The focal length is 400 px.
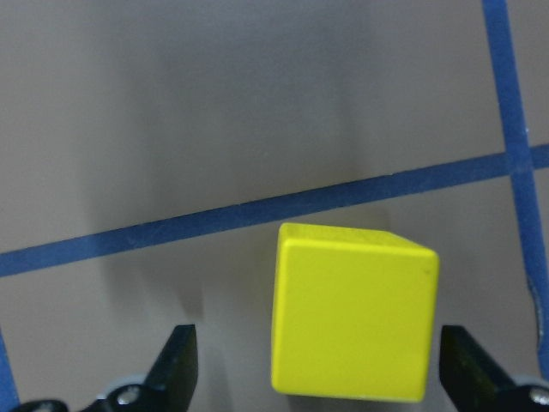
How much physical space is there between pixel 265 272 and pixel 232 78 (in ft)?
0.272

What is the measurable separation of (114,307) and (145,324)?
0.049 feet

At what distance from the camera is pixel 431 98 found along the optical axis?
0.551 feet

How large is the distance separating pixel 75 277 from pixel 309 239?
10.8cm

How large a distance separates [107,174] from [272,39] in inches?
3.51

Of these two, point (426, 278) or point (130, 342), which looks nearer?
point (426, 278)

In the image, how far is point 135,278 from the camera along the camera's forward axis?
0.557ft

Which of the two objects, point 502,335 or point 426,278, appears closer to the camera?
point 426,278

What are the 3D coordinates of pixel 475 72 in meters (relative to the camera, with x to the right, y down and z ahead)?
(0.084, -0.057, 0.168)

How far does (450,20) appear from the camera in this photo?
0.546 ft

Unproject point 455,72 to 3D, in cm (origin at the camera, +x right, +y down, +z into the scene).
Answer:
(7.5, -5.7, 16.8)

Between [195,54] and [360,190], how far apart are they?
3.52 inches

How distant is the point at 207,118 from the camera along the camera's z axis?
0.167 metres

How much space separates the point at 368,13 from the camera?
0.166 metres

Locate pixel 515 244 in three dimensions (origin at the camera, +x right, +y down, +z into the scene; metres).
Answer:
(0.103, 0.016, 0.172)

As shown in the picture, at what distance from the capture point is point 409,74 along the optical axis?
16.7cm

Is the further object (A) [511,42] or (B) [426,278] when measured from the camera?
(A) [511,42]

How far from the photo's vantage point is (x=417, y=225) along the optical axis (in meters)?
0.171

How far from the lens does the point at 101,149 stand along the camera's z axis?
0.166 meters

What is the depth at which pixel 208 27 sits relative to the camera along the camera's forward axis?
165mm

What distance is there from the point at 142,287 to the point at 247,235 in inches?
1.96
